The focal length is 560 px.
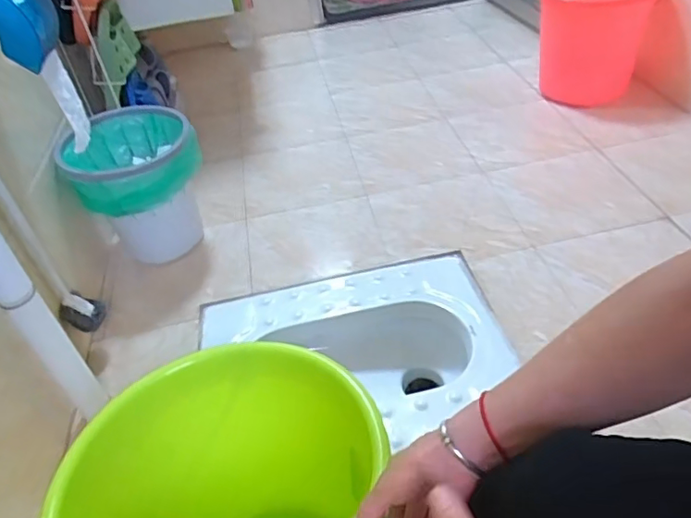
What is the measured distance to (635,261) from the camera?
1087 millimetres

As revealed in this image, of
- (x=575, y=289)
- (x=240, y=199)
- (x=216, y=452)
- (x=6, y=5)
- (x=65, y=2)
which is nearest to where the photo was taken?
(x=216, y=452)

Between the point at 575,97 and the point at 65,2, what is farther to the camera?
the point at 575,97

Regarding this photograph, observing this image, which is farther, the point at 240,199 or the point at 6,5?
the point at 240,199

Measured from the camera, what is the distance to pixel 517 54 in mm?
1818

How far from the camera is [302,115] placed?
1.726 m

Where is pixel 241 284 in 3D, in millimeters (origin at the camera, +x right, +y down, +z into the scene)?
(-217, 53, 1173)

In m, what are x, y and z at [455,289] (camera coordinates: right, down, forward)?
(0.219, 0.060, 1.103)

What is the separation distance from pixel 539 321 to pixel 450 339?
0.186 meters

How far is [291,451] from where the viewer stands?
68.3 cm

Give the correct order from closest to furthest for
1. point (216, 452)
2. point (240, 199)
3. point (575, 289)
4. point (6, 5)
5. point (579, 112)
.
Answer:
1. point (216, 452)
2. point (6, 5)
3. point (575, 289)
4. point (240, 199)
5. point (579, 112)

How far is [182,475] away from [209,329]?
0.472 m

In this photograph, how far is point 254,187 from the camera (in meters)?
1.438

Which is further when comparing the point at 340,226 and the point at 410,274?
the point at 340,226

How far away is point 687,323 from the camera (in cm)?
31.9

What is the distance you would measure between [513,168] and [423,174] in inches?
8.79

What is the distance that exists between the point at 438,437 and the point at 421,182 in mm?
1020

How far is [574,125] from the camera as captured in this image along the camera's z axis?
57.83 inches

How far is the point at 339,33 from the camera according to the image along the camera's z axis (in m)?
2.056

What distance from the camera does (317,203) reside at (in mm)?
1372

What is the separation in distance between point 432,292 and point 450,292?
34 mm

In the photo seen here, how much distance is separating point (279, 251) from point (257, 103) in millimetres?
746

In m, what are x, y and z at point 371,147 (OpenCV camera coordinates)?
(0.070, -0.303, 1.516)
